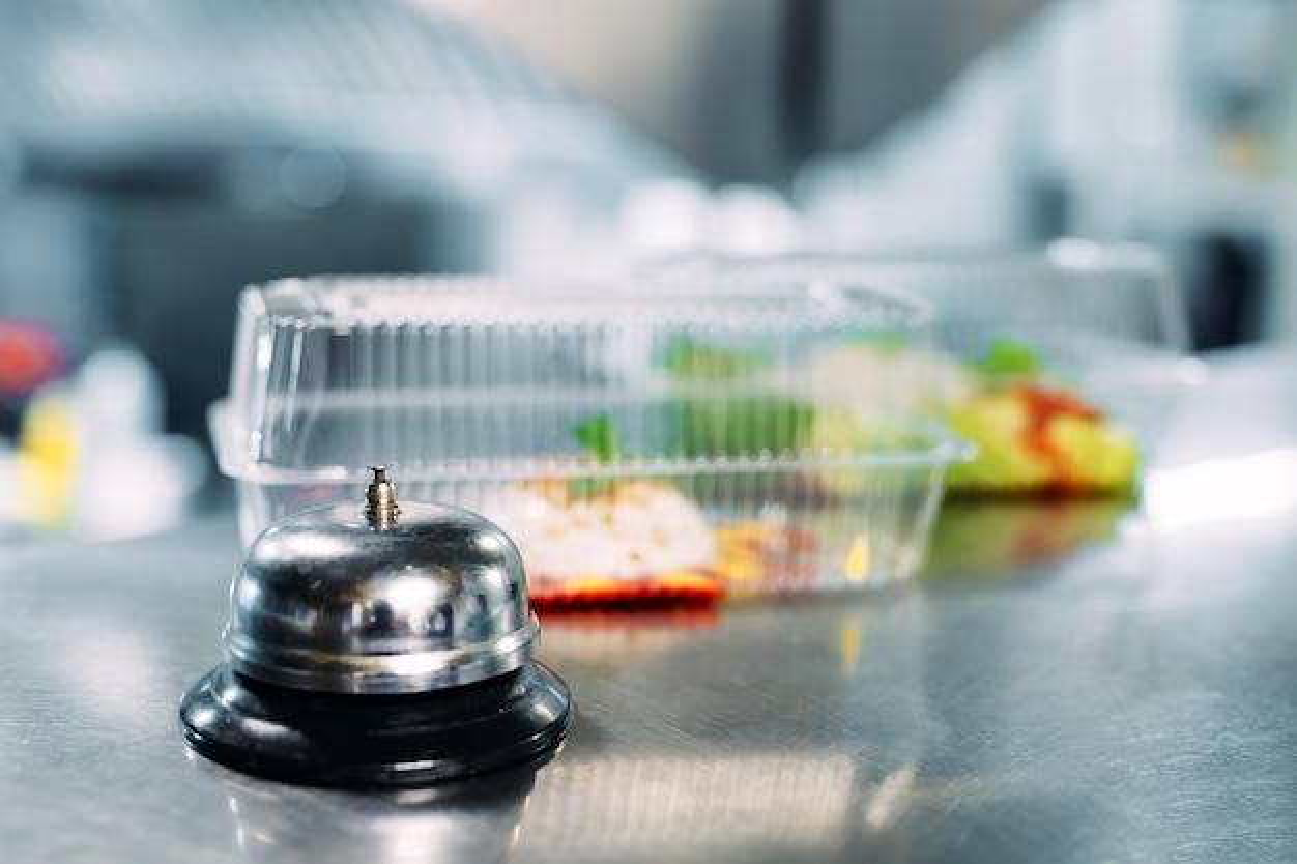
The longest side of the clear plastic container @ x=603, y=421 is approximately 19.5 cm.
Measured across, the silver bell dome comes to 6.0 cm.
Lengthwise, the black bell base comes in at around 7.8 cm.
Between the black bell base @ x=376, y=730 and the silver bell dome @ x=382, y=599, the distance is 2.7 cm.
